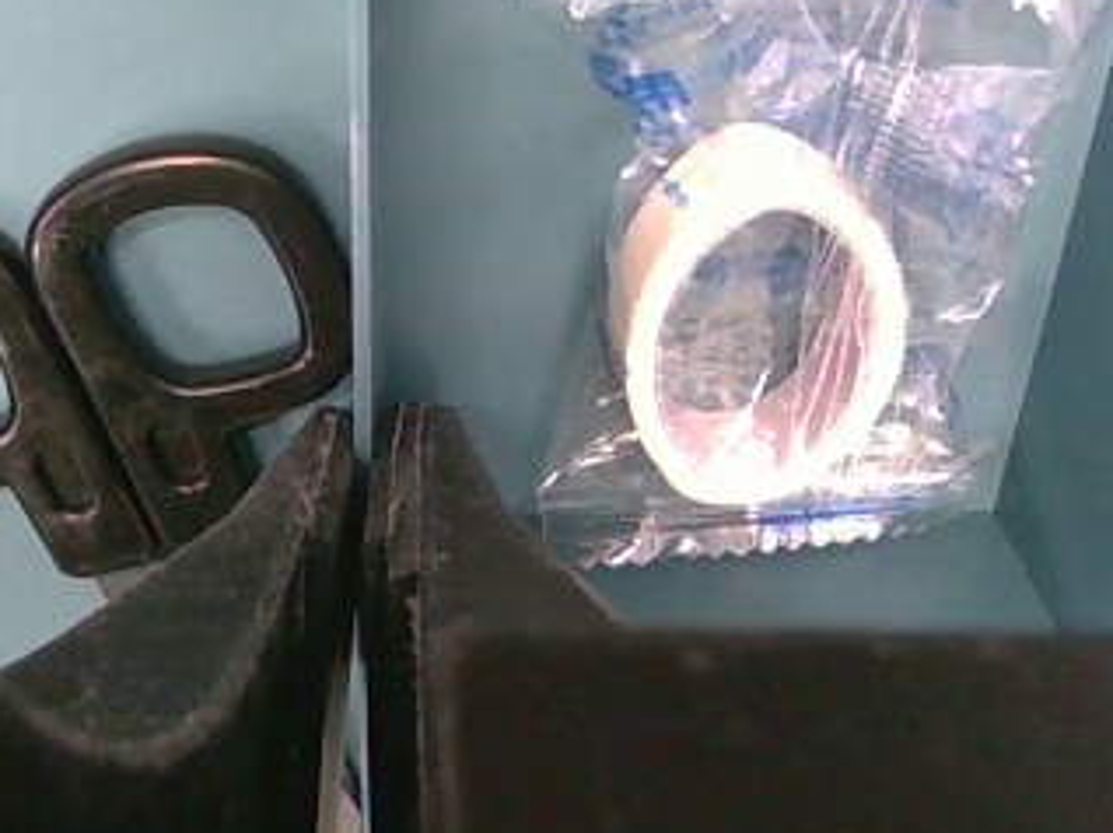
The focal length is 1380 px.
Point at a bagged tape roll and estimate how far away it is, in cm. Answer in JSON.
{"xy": [729, 456], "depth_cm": 15.4}
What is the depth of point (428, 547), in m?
0.099
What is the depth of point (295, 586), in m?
0.095
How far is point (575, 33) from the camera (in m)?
0.133
